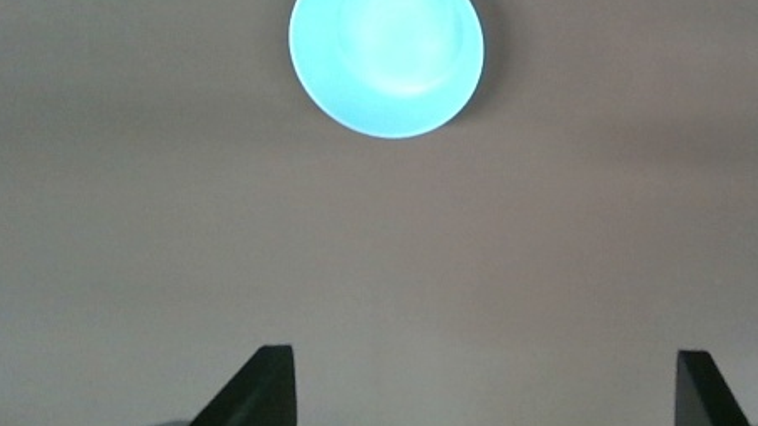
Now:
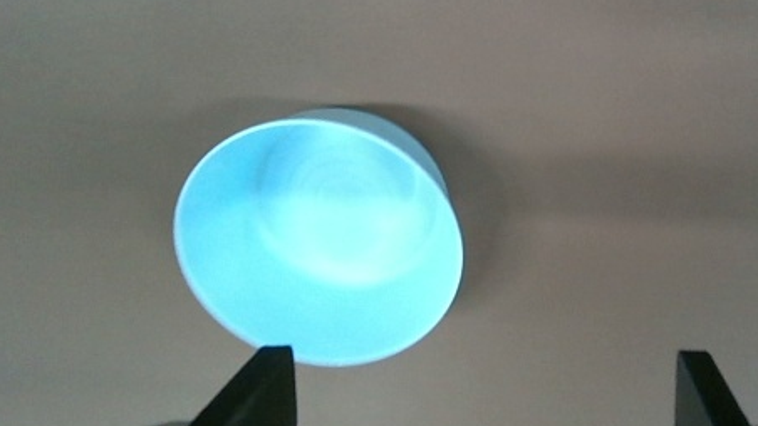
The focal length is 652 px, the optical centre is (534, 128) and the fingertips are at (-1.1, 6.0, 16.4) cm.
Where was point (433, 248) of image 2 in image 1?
[461, 62]
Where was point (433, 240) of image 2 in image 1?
[462, 57]
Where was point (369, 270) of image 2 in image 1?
[410, 83]
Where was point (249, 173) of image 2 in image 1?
[334, 5]
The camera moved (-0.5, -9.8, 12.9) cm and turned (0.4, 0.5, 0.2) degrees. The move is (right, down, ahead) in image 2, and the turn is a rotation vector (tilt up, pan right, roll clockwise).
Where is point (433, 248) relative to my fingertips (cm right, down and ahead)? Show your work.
Match in image 1: (461, 62)
Lens distortion: small
Corrected for the turn = (461, 62) rotated by (-0.4, -0.5, -0.2) degrees = (455, 67)
Shift in y = 67 - 248 = -181 px
Pixels from centre = 67 - 128 = -61 px
Depth = (focal length * move down - pixels from centre * move ahead) / shift = (652 * (-9.8) - (-61) * 12.9) / (-181) = (-6389.6 - (-786.9)) / (-181) = -5602.7 / (-181) = 31.0 cm
Right of the camera = (x - centre x) * depth / focal length = (433 - 534) * 31.0 / 652 = -4.8 cm
Down from the camera = (y - centre y) * depth / focal length = (248 - 128) * 31.0 / 652 = 5.7 cm
From the fingertips = (right, down, depth) - fingertips = (-4.8, 5.7, 31.0) - (-1.1, 6.0, 16.4) = (-3.7, -0.3, 14.6) cm
Would the fingertips close on that exact spot? no
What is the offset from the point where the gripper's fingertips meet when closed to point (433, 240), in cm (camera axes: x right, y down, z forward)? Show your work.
Match in image 1: (462, 57)
Lens distortion: small
Corrected for the turn = (462, 57) rotated by (-0.4, -0.5, -0.2) degrees = (456, 62)
Shift in y = 62 - 240 = -178 px
Pixels from centre = 62 - 128 = -66 px
Depth = (focal length * move down - pixels from centre * move ahead) / shift = (652 * (-9.8) - (-66) * 12.9) / (-178) = (-6389.6 - (-851.4)) / (-178) = -5538.2 / (-178) = 31.1 cm
Right of the camera = (x - centre x) * depth / focal length = (433 - 534) * 31.1 / 652 = -4.8 cm
Down from the camera = (y - centre y) * depth / focal length = (240 - 128) * 31.1 / 652 = 5.3 cm
From the fingertips = (right, down, depth) - fingertips = (-4.8, 5.3, 31.1) - (-1.1, 6.0, 16.4) = (-3.7, -0.7, 14.7) cm
Would the fingertips close on that exact spot? no
